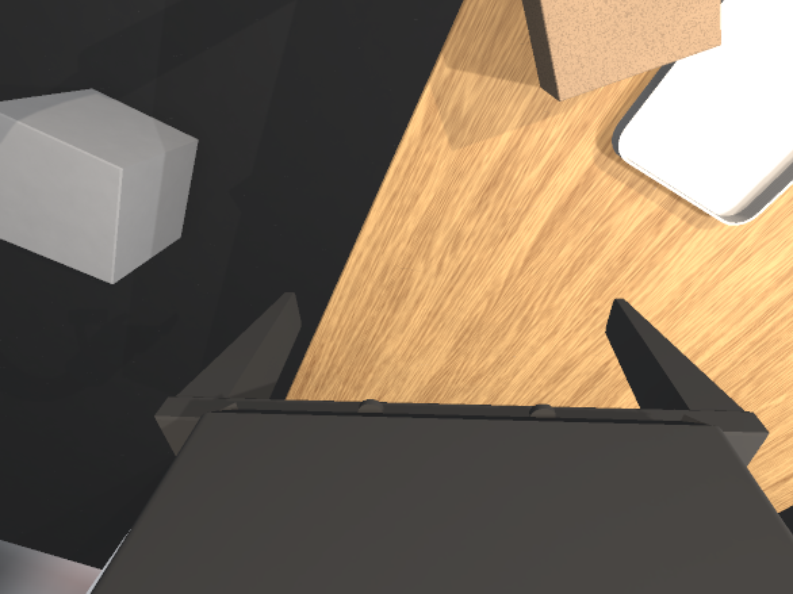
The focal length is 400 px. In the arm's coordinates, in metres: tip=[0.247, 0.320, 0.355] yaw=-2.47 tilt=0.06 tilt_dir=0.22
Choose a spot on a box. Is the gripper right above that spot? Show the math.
Box: pixel (616, 10)
Going straight down, the gripper lands at: (464, 124)
Offset right in the picture ≈ 0.098 m
Offset up in the picture ≈ 0.091 m
Picture right, in the arm's axes = (cos(yaw), sin(yaw)) = (cos(-2.47), sin(-2.47)) = (-0.783, -0.622)
Picture up, in the arm's axes = (-sin(yaw), cos(yaw)) = (0.622, -0.783)
Move = offset right × picture right + offset up × picture up = 0.098 × (-0.783, -0.622) + 0.091 × (0.622, -0.783) = (-0.020, -0.132) m
New position = tip + move = (0.247, 0.320) + (-0.020, -0.132) = (0.227, 0.188) m
Distance to move = √((-0.020)² + (-0.132)²) = 0.134 m
Lined up (within 0.02 m)? 0.134 ≥ 0.02, so no
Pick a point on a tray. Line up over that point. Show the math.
Tray: pixel (757, 87)
Going straight down, the gripper lands at: (464, 124)
Offset right in the picture ≈ 0.261 m
Offset up in the picture ≈ 0.036 m
Picture right, in the arm's axes = (cos(yaw), sin(yaw)) = (cos(-2.47), sin(-2.47)) = (-0.783, -0.622)
Picture up, in the arm's axes = (-sin(yaw), cos(yaw)) = (0.622, -0.783)
Move = offset right × picture right + offset up × picture up = 0.261 × (-0.783, -0.622) + 0.036 × (0.622, -0.783) = (-0.182, -0.191) m
New position = tip + move = (0.247, 0.320) + (-0.182, -0.191) = (0.065, 0.129) m
Distance to move = √((-0.182)² + (-0.191)²) = 0.264 m
Lined up before moving (within 0.02 m)? 0.264 ≥ 0.02, so no
